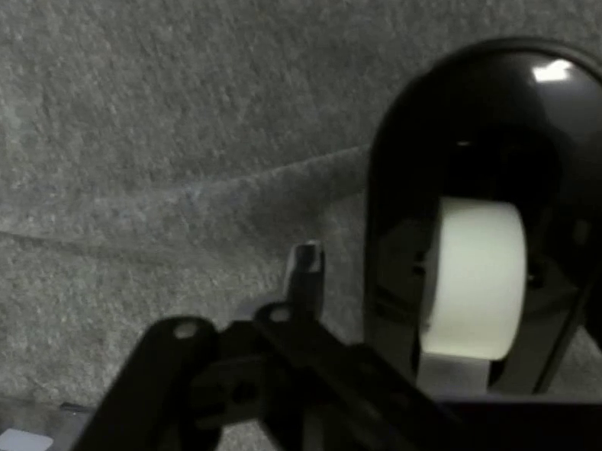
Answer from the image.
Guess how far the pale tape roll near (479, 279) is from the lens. ~13.5 centimetres
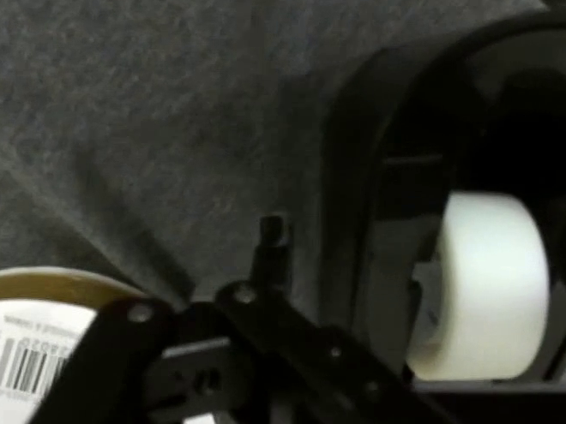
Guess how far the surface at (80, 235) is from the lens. ~18.0 centimetres
